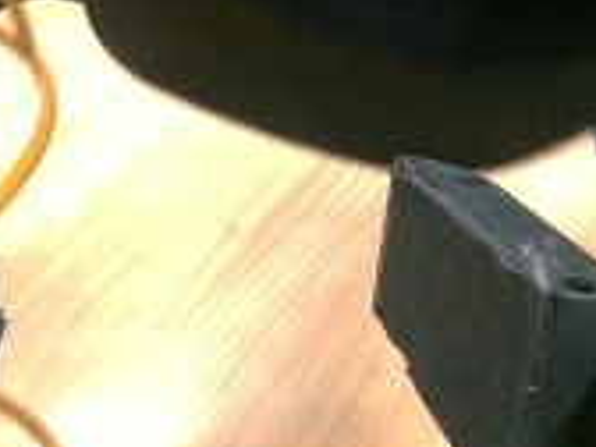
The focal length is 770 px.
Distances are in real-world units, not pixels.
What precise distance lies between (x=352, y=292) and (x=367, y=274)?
0.02 meters

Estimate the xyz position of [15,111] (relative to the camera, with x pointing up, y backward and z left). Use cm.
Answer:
(8.0, -52.2, 20.0)

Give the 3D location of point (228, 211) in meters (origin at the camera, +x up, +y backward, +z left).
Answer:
(0.007, -0.455, 0.041)

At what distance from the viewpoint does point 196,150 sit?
0.50m

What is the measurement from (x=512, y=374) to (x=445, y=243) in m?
0.02

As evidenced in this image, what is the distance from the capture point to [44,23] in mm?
649

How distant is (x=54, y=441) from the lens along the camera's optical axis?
1.010ft

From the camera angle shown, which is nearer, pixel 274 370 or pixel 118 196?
pixel 274 370

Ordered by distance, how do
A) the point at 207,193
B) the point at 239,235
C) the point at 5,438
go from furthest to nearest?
the point at 207,193 > the point at 239,235 > the point at 5,438

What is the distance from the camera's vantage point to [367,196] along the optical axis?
1.573 ft

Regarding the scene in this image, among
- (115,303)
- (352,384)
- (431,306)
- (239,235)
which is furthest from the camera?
(239,235)

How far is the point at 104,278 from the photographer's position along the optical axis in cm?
39.7

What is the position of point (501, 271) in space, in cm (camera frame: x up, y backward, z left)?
(-0.5, -8.4, -2.0)

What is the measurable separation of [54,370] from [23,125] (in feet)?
0.75

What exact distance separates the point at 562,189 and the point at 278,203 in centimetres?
16.9

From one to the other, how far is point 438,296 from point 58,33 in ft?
1.99

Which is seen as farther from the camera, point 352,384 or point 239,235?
point 239,235

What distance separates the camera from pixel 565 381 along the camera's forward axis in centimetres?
8.1

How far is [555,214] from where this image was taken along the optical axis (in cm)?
48.1

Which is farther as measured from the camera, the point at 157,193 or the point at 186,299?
the point at 157,193

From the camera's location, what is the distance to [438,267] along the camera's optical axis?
0.314 feet

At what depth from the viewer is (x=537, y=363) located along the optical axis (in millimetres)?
80
